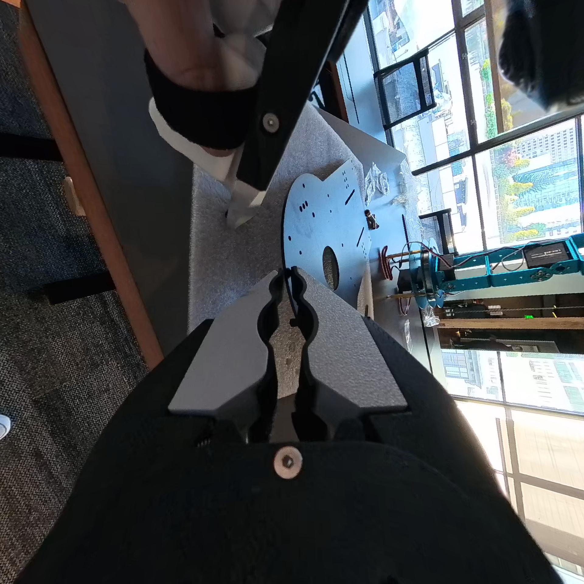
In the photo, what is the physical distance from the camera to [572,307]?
14.597 feet

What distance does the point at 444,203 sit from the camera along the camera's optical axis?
3116 mm

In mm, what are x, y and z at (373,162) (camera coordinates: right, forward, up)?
(150, 449, 238)

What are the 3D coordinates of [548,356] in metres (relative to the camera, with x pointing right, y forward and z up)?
(3.108, 2.971, -0.780)

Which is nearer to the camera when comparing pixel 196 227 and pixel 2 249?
pixel 196 227

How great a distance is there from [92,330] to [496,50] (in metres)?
4.039

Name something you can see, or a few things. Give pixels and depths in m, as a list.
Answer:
- small metal standoff (371, 218): 0.394 m

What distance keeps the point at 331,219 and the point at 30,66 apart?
0.203 meters

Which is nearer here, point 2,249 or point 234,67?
point 234,67

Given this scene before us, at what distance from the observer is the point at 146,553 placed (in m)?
0.039

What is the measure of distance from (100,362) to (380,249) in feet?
3.605

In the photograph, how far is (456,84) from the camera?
8.902ft

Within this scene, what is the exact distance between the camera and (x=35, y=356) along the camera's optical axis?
2.699ft

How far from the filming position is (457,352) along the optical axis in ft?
11.731

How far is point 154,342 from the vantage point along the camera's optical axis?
5.40 inches

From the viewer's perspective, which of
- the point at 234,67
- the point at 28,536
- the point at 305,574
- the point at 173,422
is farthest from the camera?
the point at 28,536

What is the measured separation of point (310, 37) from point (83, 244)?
1.202 m

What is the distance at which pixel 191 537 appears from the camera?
0.041 meters
